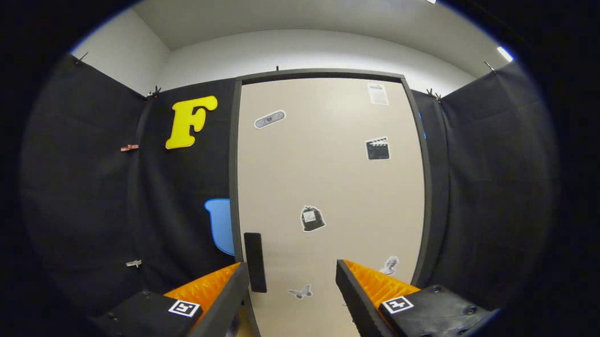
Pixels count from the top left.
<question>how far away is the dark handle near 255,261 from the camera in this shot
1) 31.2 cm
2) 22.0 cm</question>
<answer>1</answer>
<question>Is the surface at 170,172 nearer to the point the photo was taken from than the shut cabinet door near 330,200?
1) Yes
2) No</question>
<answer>2</answer>
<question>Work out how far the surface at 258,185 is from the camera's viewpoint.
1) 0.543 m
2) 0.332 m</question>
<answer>2</answer>
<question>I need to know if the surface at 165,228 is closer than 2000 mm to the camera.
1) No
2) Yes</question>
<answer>2</answer>
